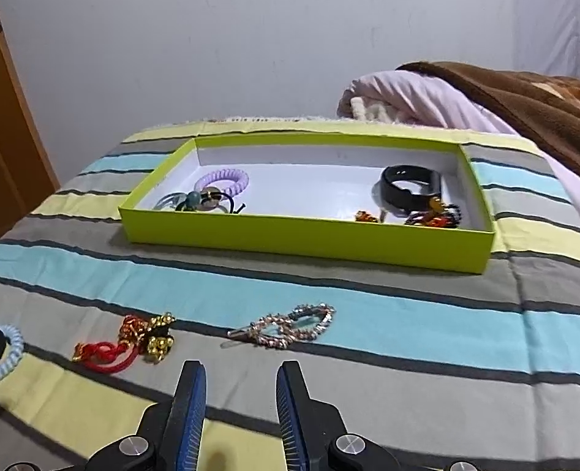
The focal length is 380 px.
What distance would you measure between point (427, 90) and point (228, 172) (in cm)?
44.3

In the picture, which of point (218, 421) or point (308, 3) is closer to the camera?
point (218, 421)

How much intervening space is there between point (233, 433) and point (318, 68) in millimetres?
1372

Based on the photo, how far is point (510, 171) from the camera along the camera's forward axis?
1.122 feet

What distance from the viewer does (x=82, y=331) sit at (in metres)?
0.22

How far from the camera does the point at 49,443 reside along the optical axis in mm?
149

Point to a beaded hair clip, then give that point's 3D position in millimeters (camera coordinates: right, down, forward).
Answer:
(287,326), at (-1, 51, 210)

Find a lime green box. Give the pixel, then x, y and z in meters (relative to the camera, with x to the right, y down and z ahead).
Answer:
[302,242], at (0.009, 0.004, 0.252)

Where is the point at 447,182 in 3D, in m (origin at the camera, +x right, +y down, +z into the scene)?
(0.148, -0.052, 0.330)

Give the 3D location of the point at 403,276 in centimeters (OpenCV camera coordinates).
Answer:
(7.4, 2.5, 23.7)

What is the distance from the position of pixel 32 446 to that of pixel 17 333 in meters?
0.10

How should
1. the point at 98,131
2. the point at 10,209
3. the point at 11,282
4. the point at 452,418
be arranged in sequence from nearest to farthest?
1. the point at 452,418
2. the point at 11,282
3. the point at 10,209
4. the point at 98,131

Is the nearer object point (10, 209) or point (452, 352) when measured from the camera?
point (452, 352)

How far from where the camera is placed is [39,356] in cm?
20.0

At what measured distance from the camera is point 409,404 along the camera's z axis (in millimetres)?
165

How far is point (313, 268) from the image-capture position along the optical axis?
0.821 feet

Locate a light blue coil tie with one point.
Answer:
[11, 357]

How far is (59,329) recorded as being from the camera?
0.22 metres

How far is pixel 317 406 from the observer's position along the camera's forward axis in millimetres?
92

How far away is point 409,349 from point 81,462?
0.18 m
